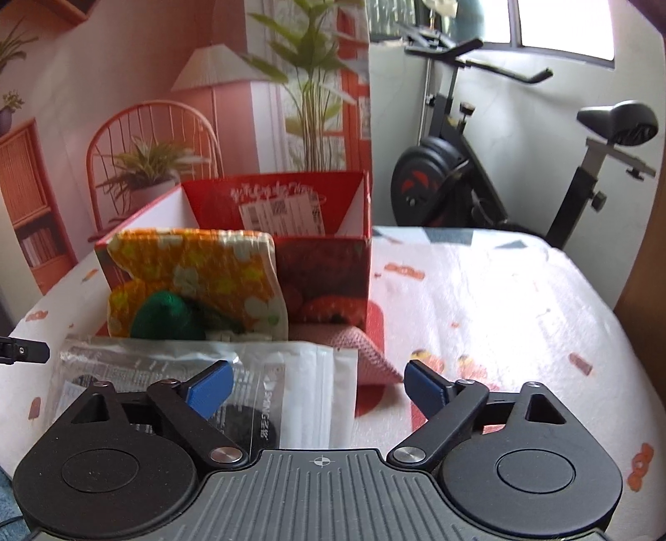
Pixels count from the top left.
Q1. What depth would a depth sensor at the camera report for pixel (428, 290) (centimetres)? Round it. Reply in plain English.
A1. Roughly 41 centimeters from the viewpoint.

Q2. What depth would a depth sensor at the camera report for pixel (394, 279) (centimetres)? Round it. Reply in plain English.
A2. Roughly 43 centimeters from the viewpoint.

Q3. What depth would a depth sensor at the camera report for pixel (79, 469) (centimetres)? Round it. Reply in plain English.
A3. Roughly 4 centimeters from the viewpoint.

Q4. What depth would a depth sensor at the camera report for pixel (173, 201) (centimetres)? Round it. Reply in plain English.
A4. Roughly 46 centimeters from the viewpoint.

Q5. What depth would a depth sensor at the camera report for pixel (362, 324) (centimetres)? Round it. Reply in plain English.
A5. Roughly 31 centimeters from the viewpoint.

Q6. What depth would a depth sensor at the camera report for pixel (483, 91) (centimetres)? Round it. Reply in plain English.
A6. Roughly 98 centimeters from the viewpoint.

